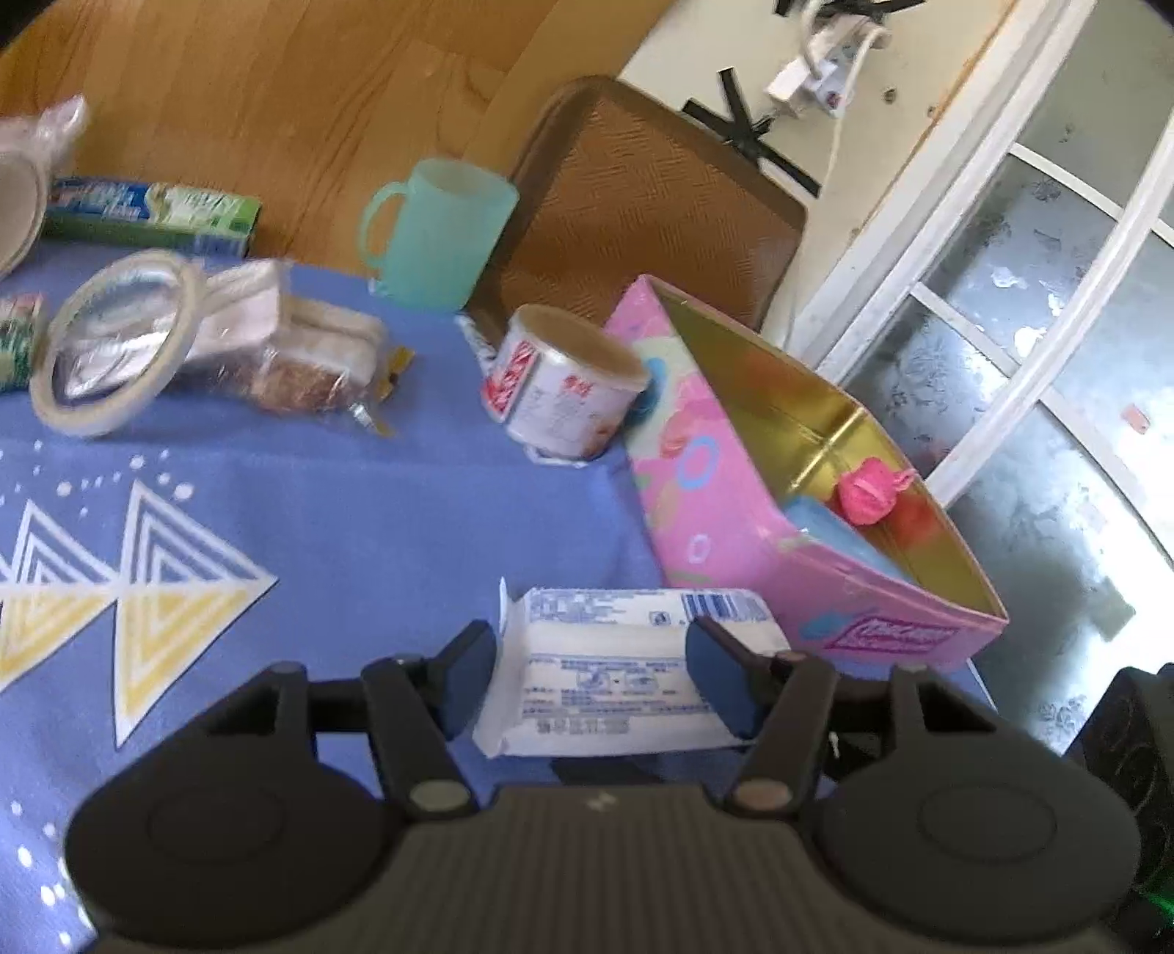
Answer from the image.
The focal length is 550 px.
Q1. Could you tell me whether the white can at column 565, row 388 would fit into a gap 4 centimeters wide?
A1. No.

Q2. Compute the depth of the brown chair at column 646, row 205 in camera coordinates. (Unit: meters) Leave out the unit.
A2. 0.442

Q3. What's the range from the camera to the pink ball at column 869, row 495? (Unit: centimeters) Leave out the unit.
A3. 44.7

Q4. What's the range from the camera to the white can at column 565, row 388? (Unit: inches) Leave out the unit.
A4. 10.6

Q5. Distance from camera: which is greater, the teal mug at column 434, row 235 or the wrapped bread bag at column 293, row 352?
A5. teal mug

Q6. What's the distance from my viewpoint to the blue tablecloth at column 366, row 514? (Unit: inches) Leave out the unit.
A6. 7.6

